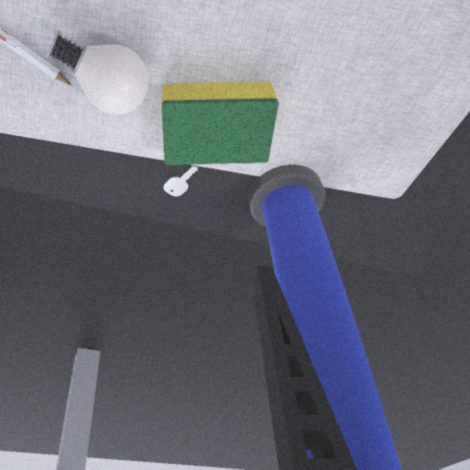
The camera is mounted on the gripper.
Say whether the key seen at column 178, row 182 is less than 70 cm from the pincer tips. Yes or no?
yes
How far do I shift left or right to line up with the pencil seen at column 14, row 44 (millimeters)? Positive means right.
-124
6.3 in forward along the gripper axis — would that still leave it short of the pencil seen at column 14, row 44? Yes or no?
yes
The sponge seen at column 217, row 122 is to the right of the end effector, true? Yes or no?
yes
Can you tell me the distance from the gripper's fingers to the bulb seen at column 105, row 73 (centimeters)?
27.6
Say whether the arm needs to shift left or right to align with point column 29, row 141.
left
